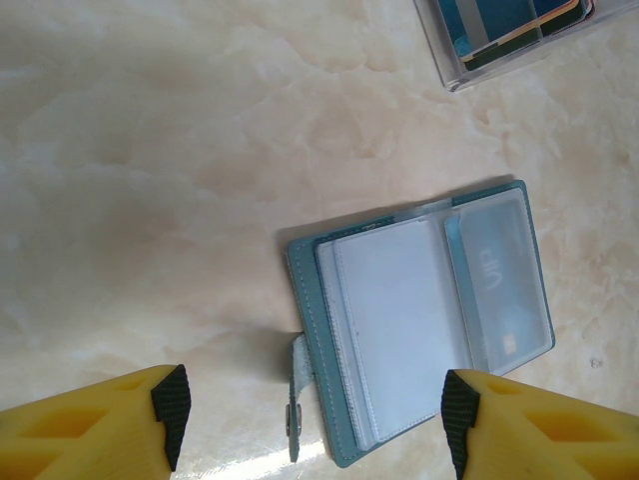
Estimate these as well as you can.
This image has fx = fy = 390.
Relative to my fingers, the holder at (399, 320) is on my right.
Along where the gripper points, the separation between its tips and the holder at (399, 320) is 8 cm.
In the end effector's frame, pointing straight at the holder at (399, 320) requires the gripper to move down.
